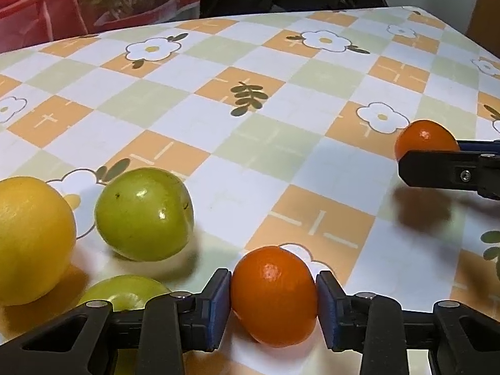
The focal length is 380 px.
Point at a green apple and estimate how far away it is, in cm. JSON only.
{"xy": [145, 213], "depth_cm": 16.0}
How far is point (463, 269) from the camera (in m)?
0.194
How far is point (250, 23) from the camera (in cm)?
40.7
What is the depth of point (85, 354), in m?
0.068
